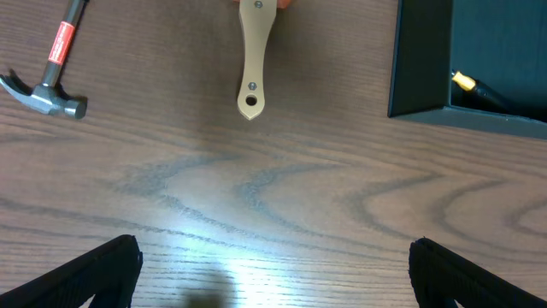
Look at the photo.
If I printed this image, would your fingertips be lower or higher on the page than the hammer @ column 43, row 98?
Lower.
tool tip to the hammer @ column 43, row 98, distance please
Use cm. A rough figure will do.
24 cm.
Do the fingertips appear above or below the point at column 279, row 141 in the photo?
Below.
